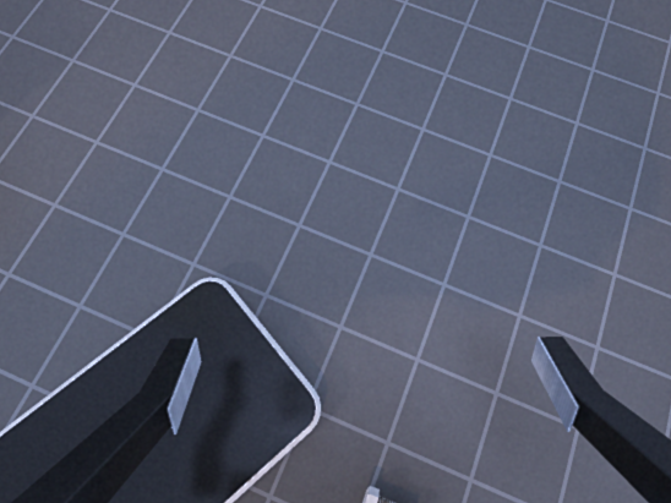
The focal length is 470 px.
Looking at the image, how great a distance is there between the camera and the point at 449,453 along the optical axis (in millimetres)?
189

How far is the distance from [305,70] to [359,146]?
5.1 cm

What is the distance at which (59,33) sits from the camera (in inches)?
9.51

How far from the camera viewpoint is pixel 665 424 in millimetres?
194

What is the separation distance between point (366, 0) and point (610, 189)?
0.16 meters

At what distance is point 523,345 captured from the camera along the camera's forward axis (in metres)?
0.20

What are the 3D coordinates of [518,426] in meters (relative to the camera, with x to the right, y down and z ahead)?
(0.075, 0.072, 0.193)

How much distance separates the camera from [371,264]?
0.21m

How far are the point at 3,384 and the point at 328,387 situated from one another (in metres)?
0.13

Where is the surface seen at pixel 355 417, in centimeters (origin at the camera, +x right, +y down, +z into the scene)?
(0.8, 6.8, 19.2)

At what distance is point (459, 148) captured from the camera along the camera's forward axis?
229 millimetres

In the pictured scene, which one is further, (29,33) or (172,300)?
(29,33)

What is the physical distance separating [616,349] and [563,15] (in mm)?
180

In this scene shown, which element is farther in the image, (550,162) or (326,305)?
(550,162)

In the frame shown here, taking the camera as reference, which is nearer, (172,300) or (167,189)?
(172,300)

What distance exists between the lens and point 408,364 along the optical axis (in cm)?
19.9

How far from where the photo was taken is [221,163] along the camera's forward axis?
0.22m

